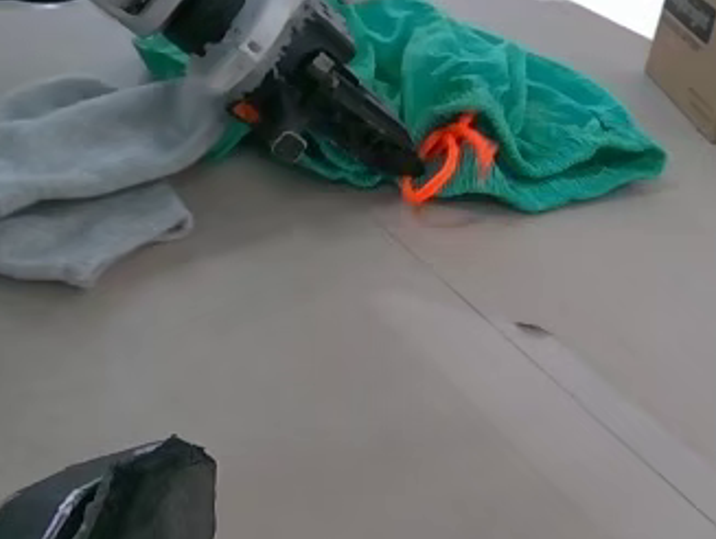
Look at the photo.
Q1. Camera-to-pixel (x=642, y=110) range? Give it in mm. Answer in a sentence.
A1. Pixel (x=642, y=110) sits about 577 mm away.

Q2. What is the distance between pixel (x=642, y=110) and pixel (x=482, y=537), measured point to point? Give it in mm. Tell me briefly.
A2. Close to 411 mm.

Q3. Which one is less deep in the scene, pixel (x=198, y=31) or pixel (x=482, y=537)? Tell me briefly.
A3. pixel (x=482, y=537)

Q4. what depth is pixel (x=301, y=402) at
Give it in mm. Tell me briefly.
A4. About 293 mm.

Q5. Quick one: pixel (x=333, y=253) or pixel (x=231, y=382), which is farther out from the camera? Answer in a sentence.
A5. Pixel (x=333, y=253) is farther.

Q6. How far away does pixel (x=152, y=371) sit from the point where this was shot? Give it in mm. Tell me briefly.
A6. Looks like 302 mm.

